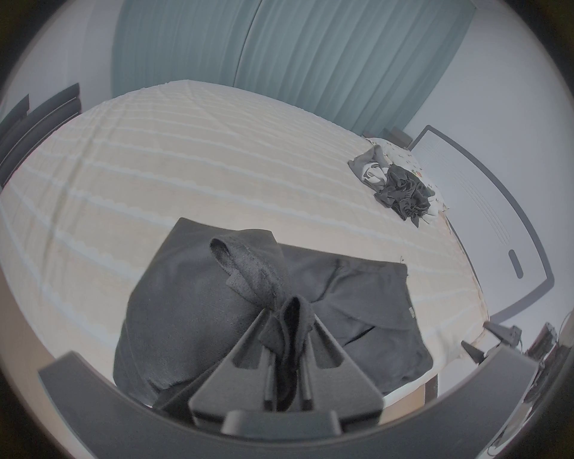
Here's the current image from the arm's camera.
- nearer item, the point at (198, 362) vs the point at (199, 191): The point at (198, 362).
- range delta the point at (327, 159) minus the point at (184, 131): 16.4 cm.
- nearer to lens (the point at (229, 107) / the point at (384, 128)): The point at (229, 107).
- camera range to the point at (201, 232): 17.8 cm.
